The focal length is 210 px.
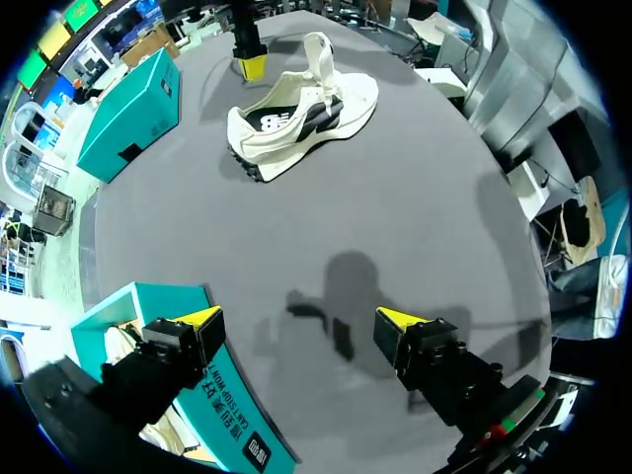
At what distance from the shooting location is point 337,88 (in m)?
0.25

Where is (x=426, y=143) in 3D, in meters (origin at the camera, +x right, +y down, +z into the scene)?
(0.213, -0.169, 0.311)

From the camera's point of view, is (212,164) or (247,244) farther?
(212,164)

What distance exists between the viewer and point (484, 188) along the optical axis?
28.2cm

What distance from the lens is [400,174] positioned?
0.993 feet

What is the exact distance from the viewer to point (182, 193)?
1.096 ft

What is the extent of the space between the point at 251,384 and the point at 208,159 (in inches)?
15.59

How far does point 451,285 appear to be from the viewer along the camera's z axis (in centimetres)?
25.6

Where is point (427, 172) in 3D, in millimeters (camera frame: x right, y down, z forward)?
(197, -107, 299)

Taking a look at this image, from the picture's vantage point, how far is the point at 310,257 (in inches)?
11.31

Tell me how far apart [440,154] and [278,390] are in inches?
18.73

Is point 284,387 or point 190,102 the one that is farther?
point 190,102

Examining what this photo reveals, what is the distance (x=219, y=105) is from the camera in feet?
1.25

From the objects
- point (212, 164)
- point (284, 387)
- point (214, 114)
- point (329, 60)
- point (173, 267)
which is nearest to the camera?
point (329, 60)

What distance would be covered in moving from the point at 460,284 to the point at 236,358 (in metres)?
0.36

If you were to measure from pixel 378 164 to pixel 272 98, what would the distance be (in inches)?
7.79

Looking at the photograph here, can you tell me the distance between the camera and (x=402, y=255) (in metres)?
0.28

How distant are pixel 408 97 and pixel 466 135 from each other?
151 mm

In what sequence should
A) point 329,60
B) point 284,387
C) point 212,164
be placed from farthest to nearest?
point 212,164 → point 284,387 → point 329,60

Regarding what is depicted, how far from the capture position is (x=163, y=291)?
0.646 feet

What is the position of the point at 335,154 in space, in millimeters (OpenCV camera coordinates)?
(42, -133, 320)

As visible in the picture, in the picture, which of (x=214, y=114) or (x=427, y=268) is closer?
(x=427, y=268)

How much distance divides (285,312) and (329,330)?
0.211ft
